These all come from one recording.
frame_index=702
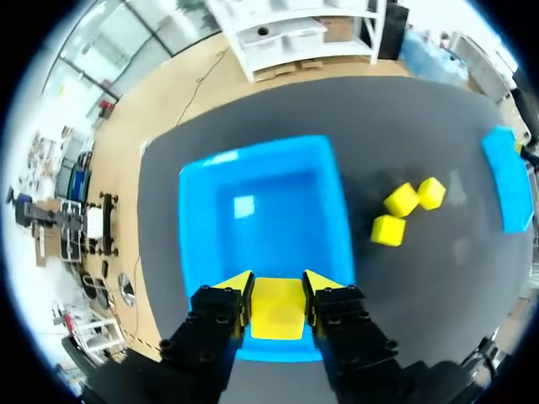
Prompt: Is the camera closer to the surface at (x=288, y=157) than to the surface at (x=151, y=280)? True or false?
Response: True.

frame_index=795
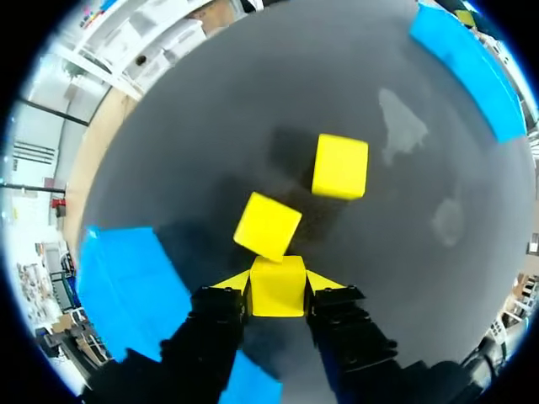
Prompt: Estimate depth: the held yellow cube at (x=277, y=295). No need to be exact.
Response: 0.09 m.

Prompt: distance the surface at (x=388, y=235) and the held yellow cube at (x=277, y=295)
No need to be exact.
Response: 0.09 m.

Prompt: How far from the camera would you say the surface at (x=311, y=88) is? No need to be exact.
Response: 0.13 m.

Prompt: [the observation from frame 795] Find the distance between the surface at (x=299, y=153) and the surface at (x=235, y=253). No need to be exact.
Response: 0.09 m.

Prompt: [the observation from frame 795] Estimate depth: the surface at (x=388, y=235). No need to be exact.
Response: 0.12 m.

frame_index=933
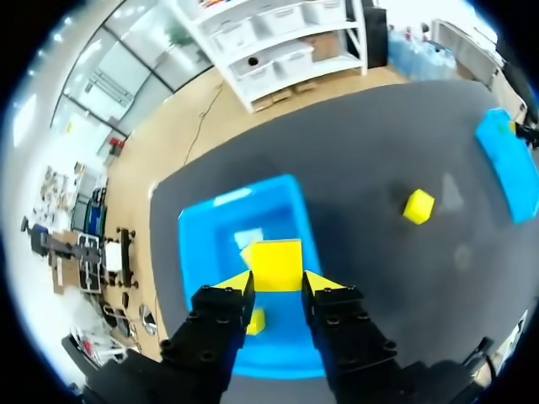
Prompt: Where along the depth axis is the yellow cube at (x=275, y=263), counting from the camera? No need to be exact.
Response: 0.11 m.

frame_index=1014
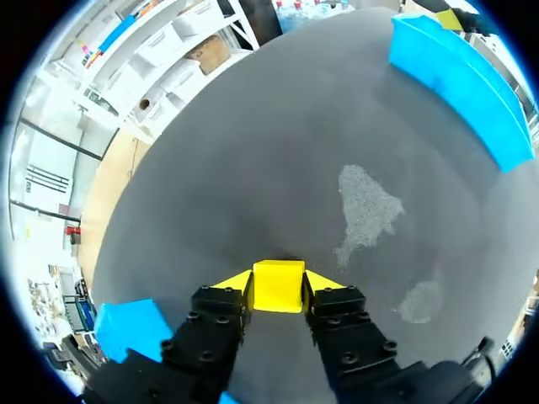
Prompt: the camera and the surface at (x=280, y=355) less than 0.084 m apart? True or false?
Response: False.

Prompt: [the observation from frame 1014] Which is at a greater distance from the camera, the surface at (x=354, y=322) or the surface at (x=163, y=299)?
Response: The surface at (x=163, y=299).

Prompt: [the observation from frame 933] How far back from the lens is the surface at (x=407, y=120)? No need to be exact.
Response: 0.23 m.

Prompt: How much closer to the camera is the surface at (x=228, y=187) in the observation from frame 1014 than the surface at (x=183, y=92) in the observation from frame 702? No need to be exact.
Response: 1.22 m.

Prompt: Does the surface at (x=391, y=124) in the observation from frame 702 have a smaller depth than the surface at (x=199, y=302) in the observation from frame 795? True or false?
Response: False.

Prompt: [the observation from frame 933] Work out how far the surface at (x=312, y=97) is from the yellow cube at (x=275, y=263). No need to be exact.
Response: 1.48 m.

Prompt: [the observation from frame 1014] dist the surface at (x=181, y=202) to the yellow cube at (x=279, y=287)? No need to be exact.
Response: 0.13 m.

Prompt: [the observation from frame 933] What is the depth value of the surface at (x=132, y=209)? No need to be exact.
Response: 1.65 m.

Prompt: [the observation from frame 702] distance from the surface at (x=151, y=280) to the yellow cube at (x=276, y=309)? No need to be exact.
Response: 0.30 m.

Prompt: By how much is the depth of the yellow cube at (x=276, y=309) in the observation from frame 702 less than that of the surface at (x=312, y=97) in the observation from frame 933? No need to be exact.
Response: 1.14 m.

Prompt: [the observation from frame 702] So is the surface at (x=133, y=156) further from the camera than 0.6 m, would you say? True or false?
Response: True.

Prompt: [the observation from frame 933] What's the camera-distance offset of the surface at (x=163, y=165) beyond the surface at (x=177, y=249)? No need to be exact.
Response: 1.31 m.

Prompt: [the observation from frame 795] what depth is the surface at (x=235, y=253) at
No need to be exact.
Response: 0.13 m.

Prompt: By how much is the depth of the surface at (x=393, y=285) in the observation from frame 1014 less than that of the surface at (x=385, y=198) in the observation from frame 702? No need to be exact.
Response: 0.10 m.

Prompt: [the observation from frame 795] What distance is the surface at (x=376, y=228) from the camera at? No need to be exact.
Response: 0.12 m.

